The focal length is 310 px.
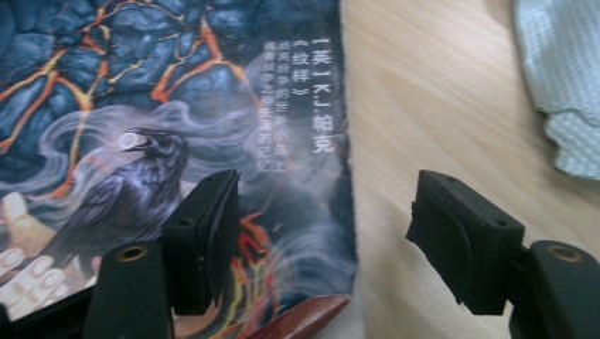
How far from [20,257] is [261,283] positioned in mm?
92

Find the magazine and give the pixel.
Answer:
(176,106)

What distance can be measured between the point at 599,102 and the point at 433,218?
0.091 metres

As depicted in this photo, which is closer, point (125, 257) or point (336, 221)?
point (125, 257)

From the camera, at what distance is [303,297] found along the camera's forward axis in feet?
0.357

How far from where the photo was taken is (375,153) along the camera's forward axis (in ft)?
0.422

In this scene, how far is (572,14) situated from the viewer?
13.7cm

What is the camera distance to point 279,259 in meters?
0.114

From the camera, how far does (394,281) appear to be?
11.0 centimetres

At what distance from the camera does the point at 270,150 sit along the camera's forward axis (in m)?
0.127

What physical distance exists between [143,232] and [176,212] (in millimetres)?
60

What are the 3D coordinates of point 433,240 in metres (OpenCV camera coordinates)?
(0.036, 0.019, 0.082)

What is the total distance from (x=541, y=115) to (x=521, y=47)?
3.7cm

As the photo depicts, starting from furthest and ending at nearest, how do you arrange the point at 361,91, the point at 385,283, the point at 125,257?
1. the point at 361,91
2. the point at 385,283
3. the point at 125,257

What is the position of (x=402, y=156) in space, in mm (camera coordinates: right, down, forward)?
(43, -6, 128)

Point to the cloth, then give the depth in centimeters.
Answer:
(562, 78), 12.4 centimeters

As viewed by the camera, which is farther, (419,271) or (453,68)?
(453,68)

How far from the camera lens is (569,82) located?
0.122m

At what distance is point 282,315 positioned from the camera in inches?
4.20
